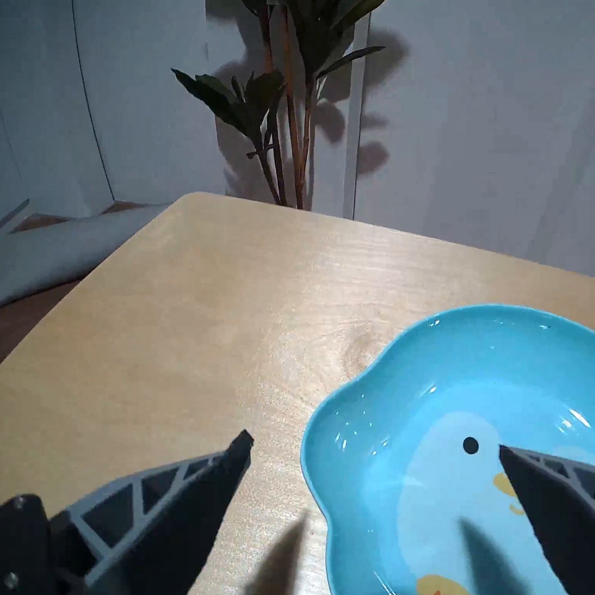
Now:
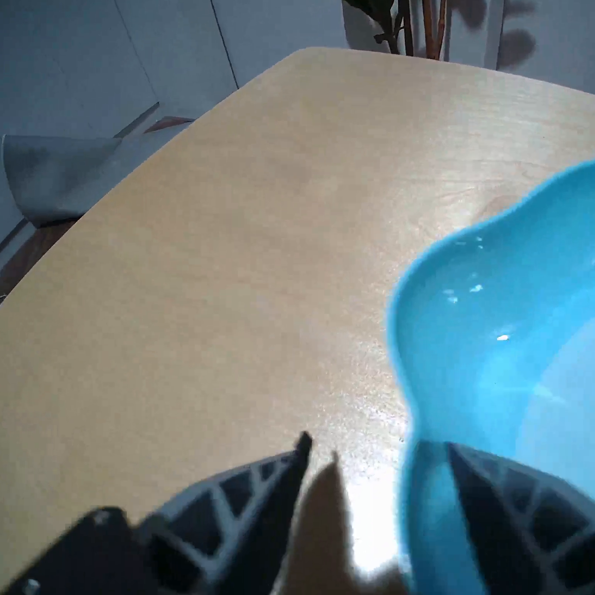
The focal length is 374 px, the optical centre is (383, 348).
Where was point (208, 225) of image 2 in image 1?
[124, 372]
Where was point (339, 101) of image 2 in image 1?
[228, 251]
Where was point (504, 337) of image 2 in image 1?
[375, 445]
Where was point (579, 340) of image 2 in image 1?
[426, 438]
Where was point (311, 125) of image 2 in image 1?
[206, 275]
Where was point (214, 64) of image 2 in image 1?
[87, 164]
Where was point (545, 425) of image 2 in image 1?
[410, 504]
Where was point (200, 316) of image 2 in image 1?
[132, 457]
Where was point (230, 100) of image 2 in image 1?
[127, 244]
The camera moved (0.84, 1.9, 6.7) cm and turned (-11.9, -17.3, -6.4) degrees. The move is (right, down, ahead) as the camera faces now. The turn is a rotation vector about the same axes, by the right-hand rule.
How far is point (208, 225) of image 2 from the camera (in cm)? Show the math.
Same point in image 1: (124, 372)
Lens distortion: too large to triangulate
Depth: about 21.6 cm
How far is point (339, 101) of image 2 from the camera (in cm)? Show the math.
Same point in image 1: (228, 251)
Lens distortion: too large to triangulate
Depth: about 27.8 cm
